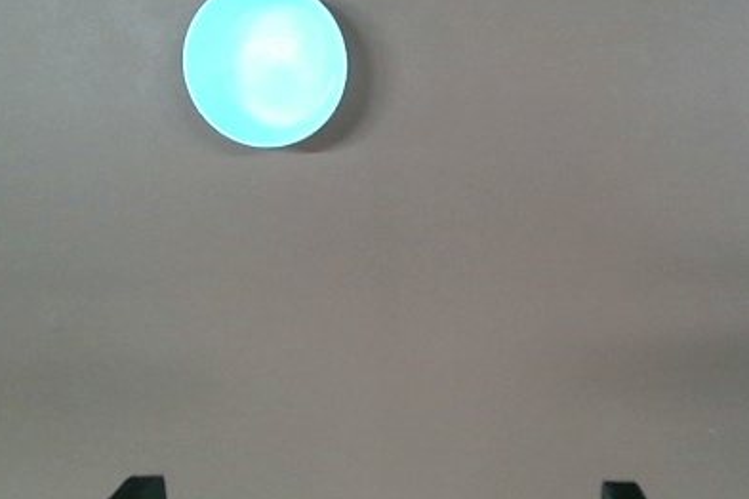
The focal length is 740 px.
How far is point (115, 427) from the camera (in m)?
0.633
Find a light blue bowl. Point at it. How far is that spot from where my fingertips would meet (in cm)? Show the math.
Where the fingertips would meet: pixel (390, 498), depth ≈ 16.4 cm
Light blue bowl: pixel (263, 63), depth ≈ 56.4 cm
Ahead = object depth − fingertip depth = 56.4 − 16.4 = 40.0 cm
Right of the fingertips ≈ -12.3 cm
Down from the fingertips ≈ -18.7 cm
Distance = √(ahead² + right² + down²) = √(40.0² + (-12.3)² + (-18.7)²) = 45.8 cm
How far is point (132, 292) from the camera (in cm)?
61.1
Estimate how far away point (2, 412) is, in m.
0.635
